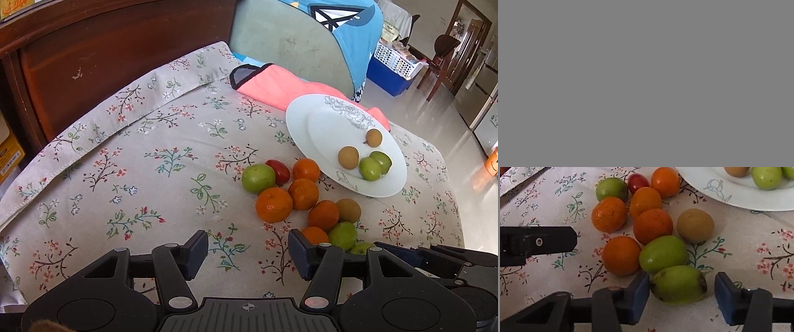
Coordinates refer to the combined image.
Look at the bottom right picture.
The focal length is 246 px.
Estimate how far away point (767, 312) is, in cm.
7.5
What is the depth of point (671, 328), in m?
0.155
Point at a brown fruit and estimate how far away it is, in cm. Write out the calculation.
Pixel: (695, 225)
Opposite edges: (676, 221), (713, 231)
Apparent size = sqrt((713 - 676)**2 + (231 - 221)**2) = 38 px
Actual size ~ 3.0 cm
Depth = focal length * actual size / apparent size = 246 * 3.0 / 38 = 19.4 cm
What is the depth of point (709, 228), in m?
0.186
